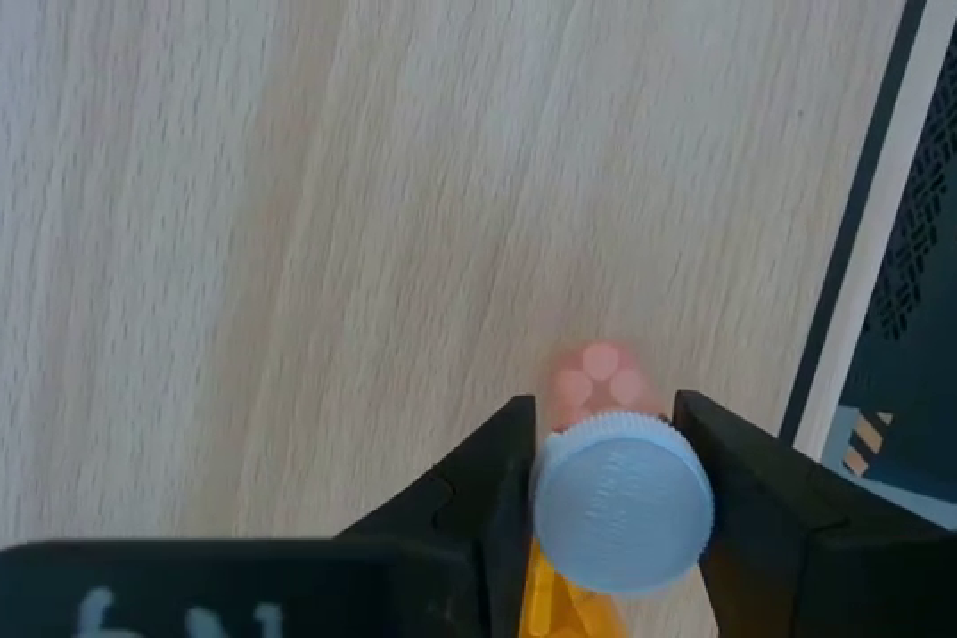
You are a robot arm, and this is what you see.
Q: How far are the fingers' ends from the white-capped bottle at x=624, y=505? Reply in plain English.
A: The white-capped bottle at x=624, y=505 lies roughly 0.03 metres from the fingertips.
